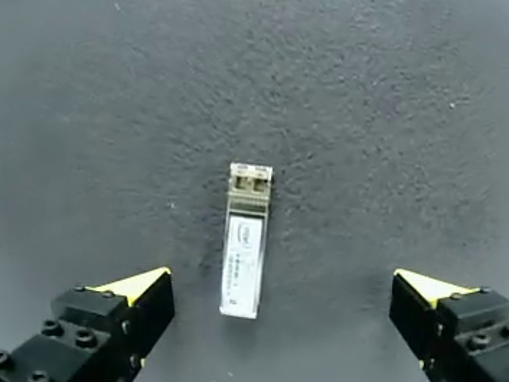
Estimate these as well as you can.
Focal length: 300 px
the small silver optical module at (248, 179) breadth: 1.3 cm
